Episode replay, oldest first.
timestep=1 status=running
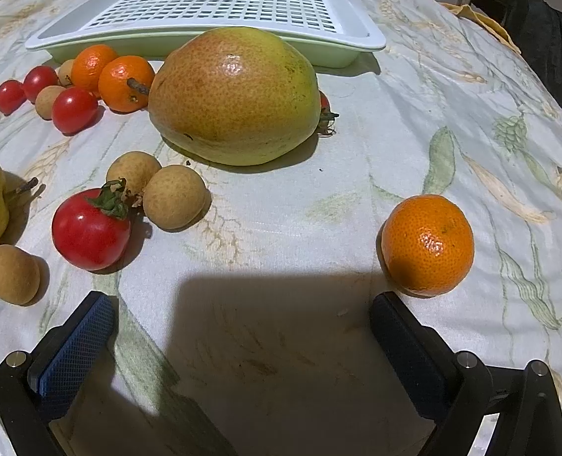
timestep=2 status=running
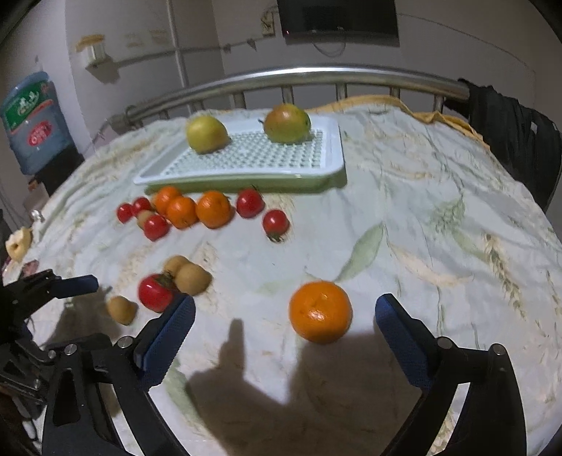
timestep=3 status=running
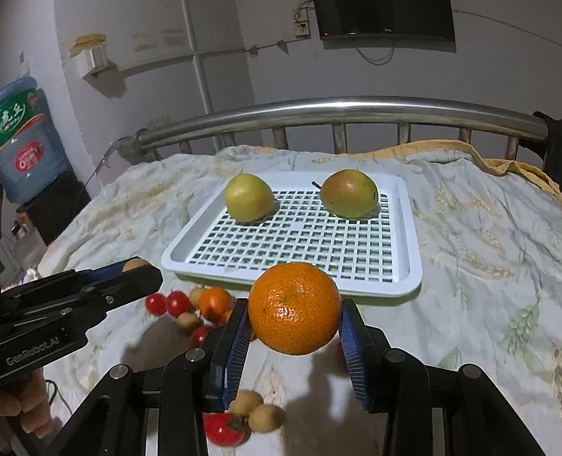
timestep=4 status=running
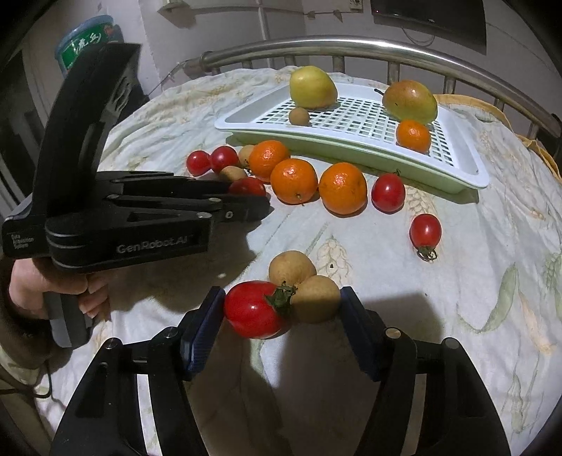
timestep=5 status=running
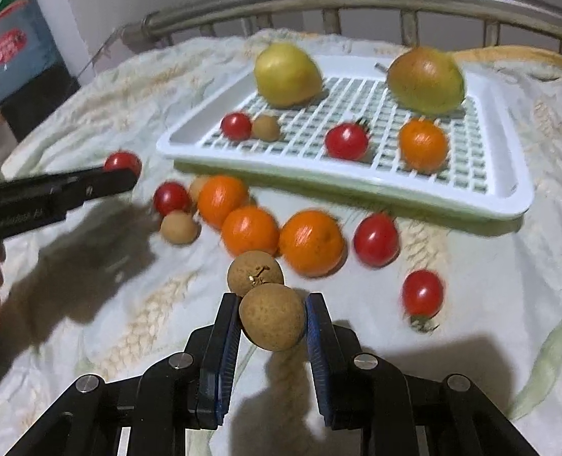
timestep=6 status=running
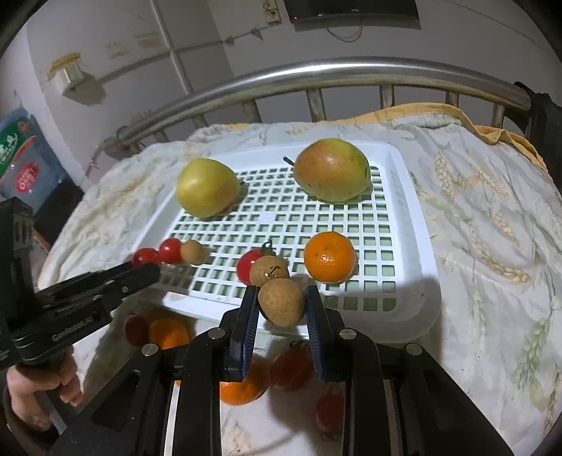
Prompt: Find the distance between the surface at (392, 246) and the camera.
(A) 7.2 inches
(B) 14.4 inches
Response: A

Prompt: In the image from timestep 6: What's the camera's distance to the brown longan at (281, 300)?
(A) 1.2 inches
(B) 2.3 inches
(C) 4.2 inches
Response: C

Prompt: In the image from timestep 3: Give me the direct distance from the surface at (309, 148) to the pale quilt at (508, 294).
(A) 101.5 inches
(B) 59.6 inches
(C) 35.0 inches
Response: B

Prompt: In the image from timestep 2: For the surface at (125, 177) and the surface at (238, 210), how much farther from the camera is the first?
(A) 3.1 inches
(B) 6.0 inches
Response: B

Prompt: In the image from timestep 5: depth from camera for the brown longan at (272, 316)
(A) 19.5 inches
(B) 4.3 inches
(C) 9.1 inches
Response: B

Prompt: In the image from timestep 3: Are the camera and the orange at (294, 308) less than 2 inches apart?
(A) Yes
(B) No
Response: B

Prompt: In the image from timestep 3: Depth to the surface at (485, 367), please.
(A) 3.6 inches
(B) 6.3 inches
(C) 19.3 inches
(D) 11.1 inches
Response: B

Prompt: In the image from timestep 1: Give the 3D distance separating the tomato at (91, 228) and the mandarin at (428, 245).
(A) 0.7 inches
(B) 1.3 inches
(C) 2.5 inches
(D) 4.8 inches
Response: D

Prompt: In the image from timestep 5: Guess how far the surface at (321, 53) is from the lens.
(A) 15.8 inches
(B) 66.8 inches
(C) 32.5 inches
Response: A

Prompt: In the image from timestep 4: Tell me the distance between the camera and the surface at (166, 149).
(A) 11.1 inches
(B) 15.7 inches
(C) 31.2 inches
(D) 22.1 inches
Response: A

